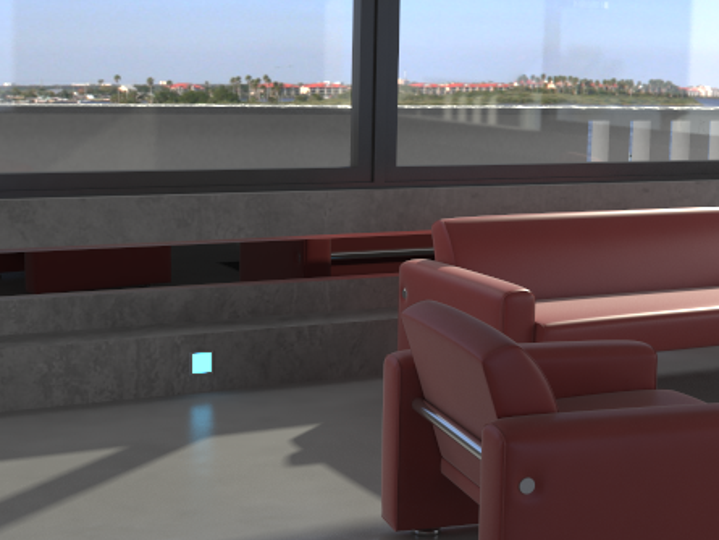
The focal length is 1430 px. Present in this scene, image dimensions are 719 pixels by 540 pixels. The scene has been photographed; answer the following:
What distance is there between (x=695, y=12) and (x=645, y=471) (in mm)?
5360

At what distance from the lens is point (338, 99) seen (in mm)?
7920

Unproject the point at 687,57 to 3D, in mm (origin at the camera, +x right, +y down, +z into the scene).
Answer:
(2077, -1346, 8945)

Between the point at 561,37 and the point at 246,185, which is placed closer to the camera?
the point at 246,185

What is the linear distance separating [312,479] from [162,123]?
2.44 meters

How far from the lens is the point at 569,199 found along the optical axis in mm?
8522

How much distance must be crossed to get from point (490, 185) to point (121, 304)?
2.29 metres

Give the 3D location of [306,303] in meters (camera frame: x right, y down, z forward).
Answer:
(-0.29, 0.18, 7.85)

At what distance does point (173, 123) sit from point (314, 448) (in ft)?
6.92

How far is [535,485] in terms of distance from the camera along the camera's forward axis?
4.14 meters

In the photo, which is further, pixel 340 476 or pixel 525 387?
pixel 340 476

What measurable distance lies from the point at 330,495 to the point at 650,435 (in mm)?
1783

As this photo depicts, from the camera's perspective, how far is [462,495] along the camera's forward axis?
5169 millimetres

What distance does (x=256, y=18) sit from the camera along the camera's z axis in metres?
7.64

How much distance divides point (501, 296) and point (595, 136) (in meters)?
2.53

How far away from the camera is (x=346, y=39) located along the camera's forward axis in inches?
310

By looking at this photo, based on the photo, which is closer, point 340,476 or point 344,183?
point 340,476

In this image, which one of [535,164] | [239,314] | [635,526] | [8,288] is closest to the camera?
[635,526]

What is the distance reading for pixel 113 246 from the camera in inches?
289

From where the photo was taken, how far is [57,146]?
728cm

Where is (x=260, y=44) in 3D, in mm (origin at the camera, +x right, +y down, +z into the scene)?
(-523, -1203, 7674)

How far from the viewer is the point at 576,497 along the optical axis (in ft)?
13.7

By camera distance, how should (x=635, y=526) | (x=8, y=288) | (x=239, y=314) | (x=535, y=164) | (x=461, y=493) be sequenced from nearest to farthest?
1. (x=635, y=526)
2. (x=461, y=493)
3. (x=8, y=288)
4. (x=239, y=314)
5. (x=535, y=164)
